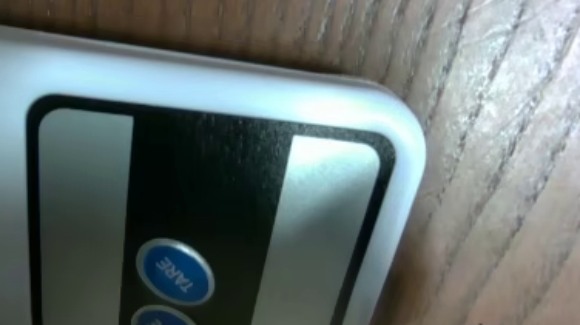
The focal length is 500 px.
[request] Suppose a half-photo thumbnail must exclude the blue button located at (175, 270). Which half, right or left, should it show?
[reply] right
[request] If the image were mistakenly rotated 180 degrees, which side of centre would the scale located at (113, 208) land on, left or right?
[reply] right
